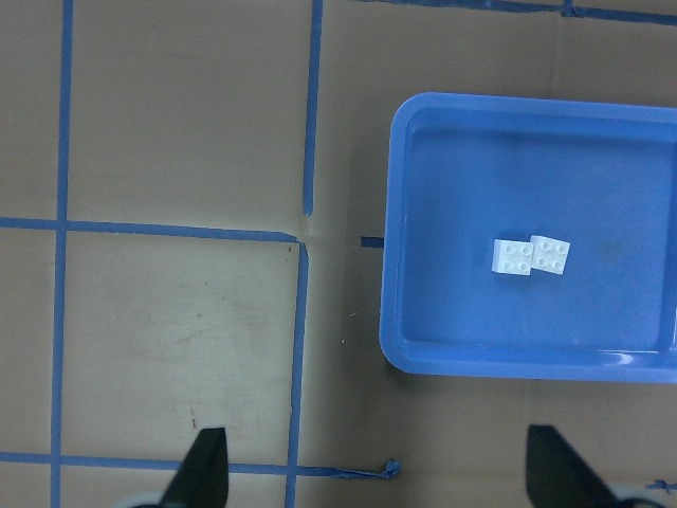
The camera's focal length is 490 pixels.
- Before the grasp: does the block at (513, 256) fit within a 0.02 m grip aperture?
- no
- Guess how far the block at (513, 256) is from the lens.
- 478 mm
